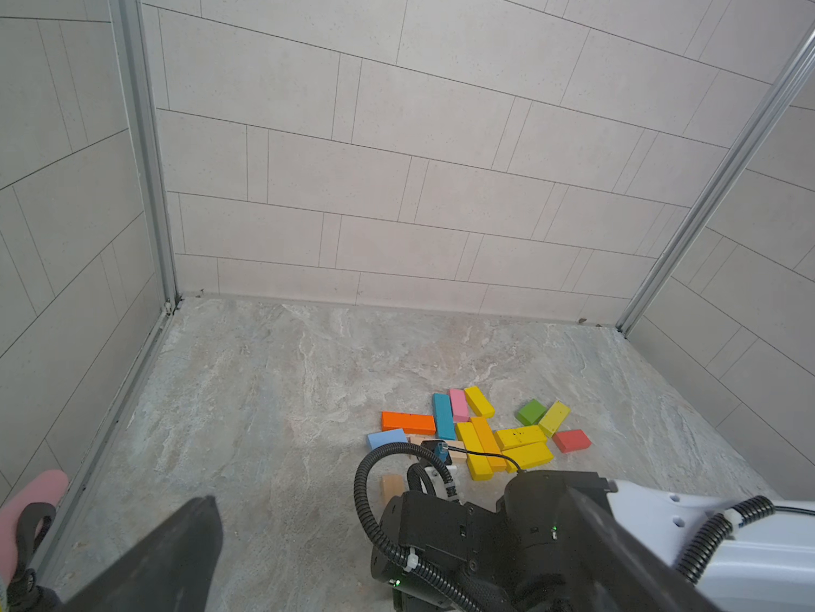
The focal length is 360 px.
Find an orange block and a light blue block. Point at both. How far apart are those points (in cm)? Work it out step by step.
Orange block: at (413, 423), depth ≈ 58.4 cm
Light blue block: at (443, 403), depth ≈ 63.2 cm
Offset across the image ≈ 5.7 cm
Depth offset = 63.2 - 58.4 = 4.8 cm
Distance = √(offset across the image² + depth offset²) = √(5.7² + 4.8²) = 7.5 cm
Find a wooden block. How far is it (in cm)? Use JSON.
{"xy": [478, 403], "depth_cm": 64.6}
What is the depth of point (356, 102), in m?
0.622
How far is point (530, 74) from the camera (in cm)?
65.0
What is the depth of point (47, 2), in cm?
38.5
